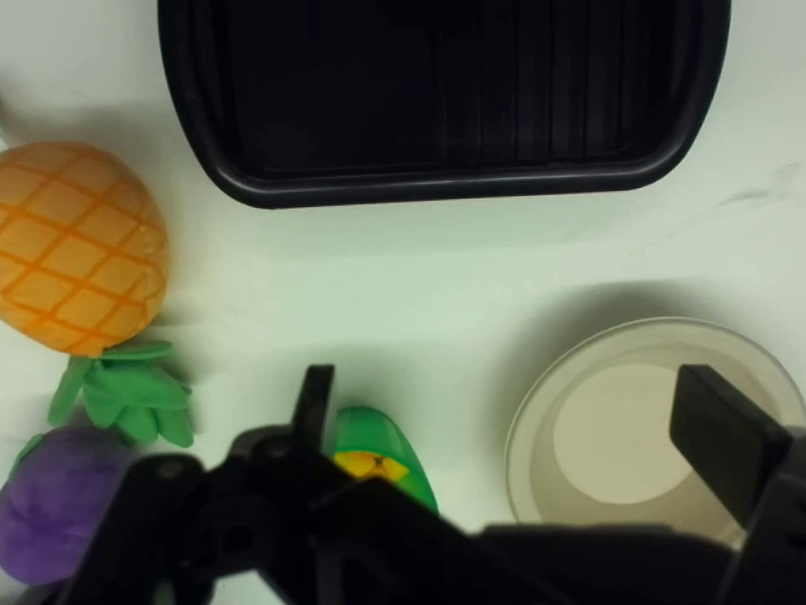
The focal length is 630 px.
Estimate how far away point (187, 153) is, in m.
0.32
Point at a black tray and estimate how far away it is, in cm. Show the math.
Location: (445, 190)
Endpoints: (173, 104), (709, 104)
Span in pixels = 709 − 173 = 536 px
Actual span ≈ 25.2 cm
Depth = focal length × actual span ÷ span in pixels = 630 × 25.2 ÷ 536 = 29.6 cm
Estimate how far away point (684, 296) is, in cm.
33.9
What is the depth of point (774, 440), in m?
0.12
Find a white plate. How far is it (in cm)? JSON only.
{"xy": [614, 435], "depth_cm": 36.2}
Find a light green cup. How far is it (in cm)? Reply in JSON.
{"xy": [381, 431], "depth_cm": 31.5}
